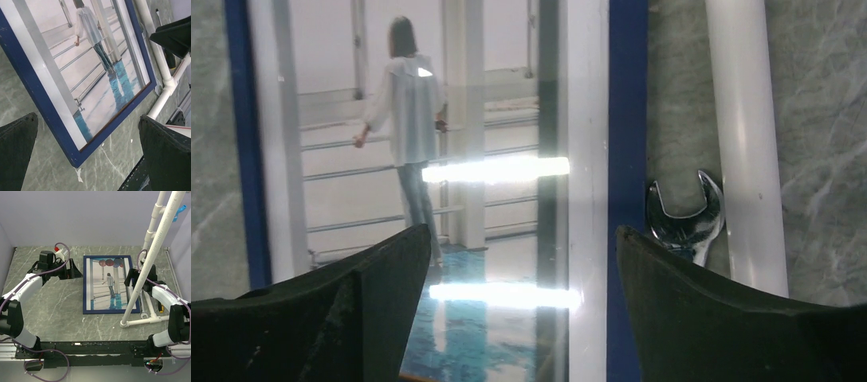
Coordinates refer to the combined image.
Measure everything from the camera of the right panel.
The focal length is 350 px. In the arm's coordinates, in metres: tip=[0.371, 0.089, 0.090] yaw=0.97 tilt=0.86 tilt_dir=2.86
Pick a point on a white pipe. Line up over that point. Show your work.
White pipe: pixel (746, 143)
Where the gripper would land: (566, 212)
Offset right in the image ≈ 0.095 m
Offset up in the image ≈ 0.040 m
Image right, in the arm's axes = (cos(yaw), sin(yaw)) = (cos(0.97), sin(0.97)) = (0.565, 0.825)
Image up, in the arm's axes = (-sin(yaw), cos(yaw)) = (-0.825, 0.565)
Move = offset right · image right + offset up · image up = 0.095 · (0.565, 0.825) + 0.040 · (-0.825, 0.565) = (0.021, 0.101) m
New position = tip + move = (0.371, 0.089) + (0.021, 0.101) = (0.392, 0.190) m
Length of the move = √(0.021² + 0.101²) = 0.103 m
Lined up before moving (within 0.02 m)? 0.103 ≥ 0.02, so no
